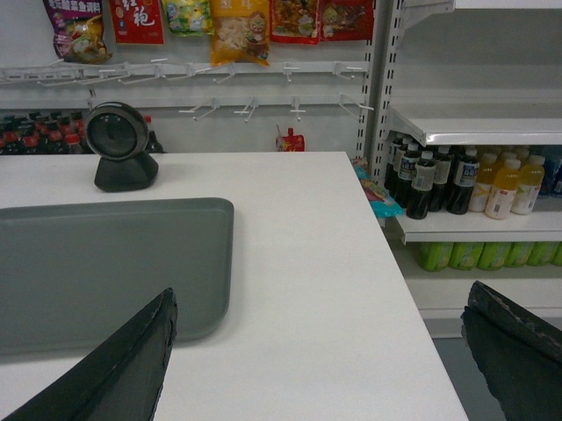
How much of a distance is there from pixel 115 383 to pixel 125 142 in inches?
21.96

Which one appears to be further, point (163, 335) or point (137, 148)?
point (137, 148)

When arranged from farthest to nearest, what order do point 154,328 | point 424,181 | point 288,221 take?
point 424,181 → point 288,221 → point 154,328

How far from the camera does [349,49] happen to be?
1.097 meters

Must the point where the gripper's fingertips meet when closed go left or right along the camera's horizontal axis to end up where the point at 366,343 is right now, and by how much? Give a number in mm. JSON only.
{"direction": "right", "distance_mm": 62}

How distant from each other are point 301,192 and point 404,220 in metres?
0.611

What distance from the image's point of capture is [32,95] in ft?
3.680

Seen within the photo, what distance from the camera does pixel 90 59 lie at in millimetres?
1029

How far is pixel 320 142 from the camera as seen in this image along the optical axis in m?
1.247

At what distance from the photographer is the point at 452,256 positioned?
1252mm

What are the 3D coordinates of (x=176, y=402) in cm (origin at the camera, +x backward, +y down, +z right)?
(-26.3, 14.1, -8.3)

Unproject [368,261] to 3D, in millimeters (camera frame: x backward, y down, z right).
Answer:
(-417, 55, 96)

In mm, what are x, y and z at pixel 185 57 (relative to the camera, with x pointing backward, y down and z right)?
(-1081, -489, -312)

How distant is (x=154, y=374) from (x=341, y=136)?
1220 mm

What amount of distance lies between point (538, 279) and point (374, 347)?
1.231 m

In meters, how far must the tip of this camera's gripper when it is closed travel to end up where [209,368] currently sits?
0.225

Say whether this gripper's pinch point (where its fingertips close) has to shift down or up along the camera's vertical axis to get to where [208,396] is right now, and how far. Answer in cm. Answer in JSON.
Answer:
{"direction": "down", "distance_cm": 11.6}

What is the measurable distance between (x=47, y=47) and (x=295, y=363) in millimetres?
1226

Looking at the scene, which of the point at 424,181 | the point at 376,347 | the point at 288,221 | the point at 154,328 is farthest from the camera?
the point at 424,181

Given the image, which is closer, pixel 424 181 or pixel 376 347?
pixel 376 347

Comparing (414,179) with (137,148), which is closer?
(137,148)

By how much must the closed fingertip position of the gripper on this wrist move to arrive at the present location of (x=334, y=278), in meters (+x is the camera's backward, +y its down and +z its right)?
(-0.288, 0.047, 0.043)

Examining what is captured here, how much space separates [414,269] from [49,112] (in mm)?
1360

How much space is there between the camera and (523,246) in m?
1.230

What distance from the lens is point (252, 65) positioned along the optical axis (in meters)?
1.085

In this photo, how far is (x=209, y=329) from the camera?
1.021ft

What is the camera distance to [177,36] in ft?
3.439
